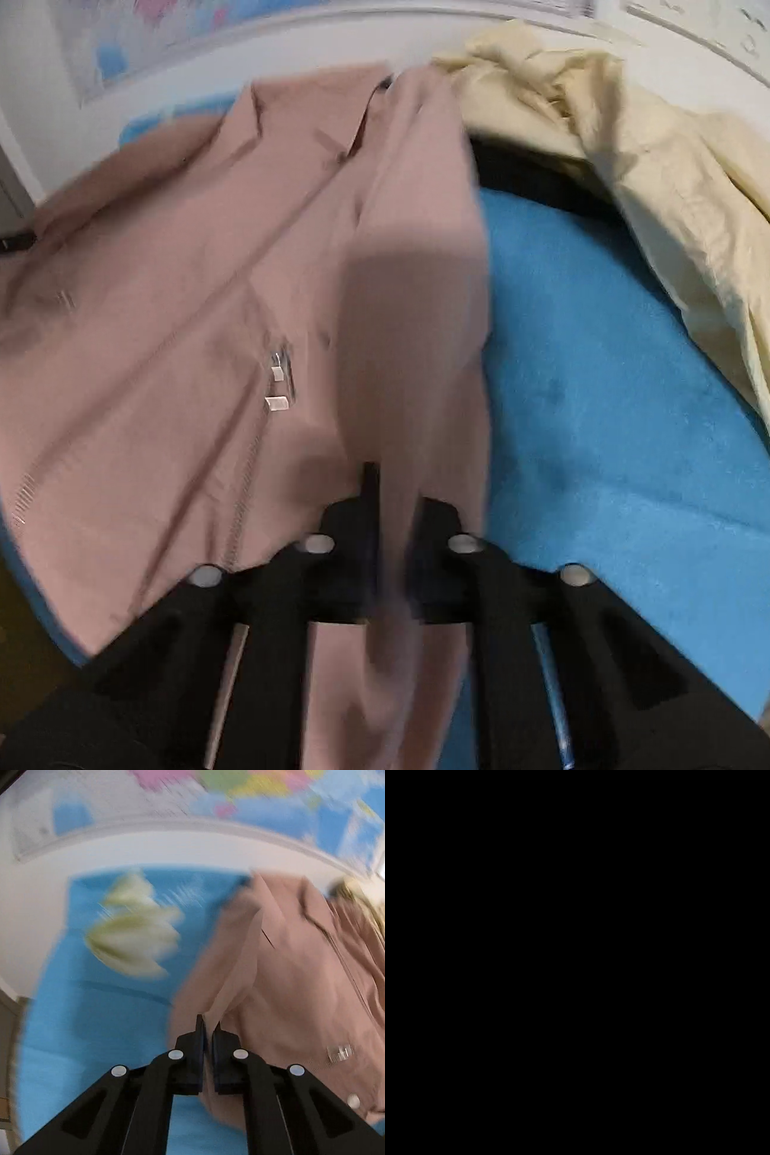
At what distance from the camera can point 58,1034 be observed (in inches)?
6.24

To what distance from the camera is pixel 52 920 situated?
45.0 cm

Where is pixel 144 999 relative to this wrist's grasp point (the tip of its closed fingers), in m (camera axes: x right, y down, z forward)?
(-0.064, -0.001, 0.075)

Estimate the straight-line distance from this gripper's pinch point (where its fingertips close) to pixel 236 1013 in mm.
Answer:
66

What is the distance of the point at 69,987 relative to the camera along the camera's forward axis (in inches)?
7.86

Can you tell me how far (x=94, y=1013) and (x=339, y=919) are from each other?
473mm

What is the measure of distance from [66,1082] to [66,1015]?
0.080 metres

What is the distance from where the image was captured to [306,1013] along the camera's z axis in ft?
0.597

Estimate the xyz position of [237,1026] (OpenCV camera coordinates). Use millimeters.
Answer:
(45, 64, 173)

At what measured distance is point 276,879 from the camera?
31.6 cm

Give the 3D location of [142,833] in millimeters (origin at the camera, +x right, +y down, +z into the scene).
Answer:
(-105, -262, 296)

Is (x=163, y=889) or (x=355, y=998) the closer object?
(x=355, y=998)

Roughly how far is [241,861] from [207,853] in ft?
0.236

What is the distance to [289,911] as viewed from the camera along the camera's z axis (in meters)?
0.314

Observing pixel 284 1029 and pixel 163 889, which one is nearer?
pixel 284 1029

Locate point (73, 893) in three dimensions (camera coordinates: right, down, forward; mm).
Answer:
(-285, -168, 350)

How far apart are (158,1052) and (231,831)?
386 mm

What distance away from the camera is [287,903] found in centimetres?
32.2

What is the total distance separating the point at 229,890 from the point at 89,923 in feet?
0.945

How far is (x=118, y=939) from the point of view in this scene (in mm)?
263

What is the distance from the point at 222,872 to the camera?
353 mm

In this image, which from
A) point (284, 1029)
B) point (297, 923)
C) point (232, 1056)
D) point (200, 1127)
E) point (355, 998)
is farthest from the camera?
point (297, 923)

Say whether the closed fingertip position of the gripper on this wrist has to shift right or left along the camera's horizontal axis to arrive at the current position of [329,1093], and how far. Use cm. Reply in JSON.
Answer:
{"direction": "right", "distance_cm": 4.3}

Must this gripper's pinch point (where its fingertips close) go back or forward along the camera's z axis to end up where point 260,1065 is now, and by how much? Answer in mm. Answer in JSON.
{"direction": "back", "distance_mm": 63}

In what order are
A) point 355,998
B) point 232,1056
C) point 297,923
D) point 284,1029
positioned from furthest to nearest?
point 297,923 → point 355,998 → point 284,1029 → point 232,1056

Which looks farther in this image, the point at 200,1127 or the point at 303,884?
the point at 303,884

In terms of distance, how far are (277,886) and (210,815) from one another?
0.196 meters
